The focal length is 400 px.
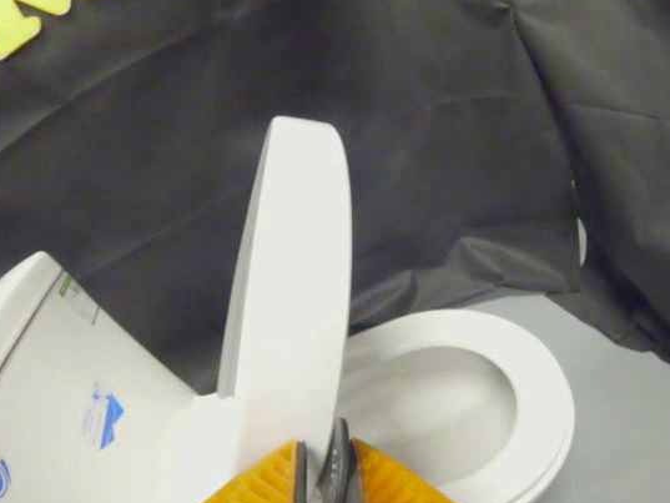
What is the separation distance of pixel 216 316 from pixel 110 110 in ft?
2.254

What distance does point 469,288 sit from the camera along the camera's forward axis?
1102 millimetres

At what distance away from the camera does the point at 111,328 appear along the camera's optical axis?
46.3 cm

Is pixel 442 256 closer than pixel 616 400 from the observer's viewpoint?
No

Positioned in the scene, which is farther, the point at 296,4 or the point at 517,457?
the point at 296,4

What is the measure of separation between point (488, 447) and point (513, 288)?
2.575 ft

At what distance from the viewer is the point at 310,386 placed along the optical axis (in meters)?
0.127

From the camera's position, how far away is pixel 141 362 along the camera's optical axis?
479 mm

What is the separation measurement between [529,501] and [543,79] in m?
0.832

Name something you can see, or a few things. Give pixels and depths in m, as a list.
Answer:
- tank (36,417): 0.258 m
- open seat (510,392): 0.418 m

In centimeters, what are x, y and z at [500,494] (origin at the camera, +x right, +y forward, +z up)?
(15.8, 28.1, -25.3)

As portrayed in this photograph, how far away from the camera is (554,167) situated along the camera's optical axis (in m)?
0.826

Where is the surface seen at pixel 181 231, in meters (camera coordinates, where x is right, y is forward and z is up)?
(-0.363, 0.907, 0.059)

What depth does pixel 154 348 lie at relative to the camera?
105.8 cm

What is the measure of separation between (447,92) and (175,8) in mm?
626

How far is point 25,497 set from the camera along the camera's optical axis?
185mm

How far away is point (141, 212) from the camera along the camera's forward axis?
841mm

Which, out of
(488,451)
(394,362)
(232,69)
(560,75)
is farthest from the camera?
(232,69)
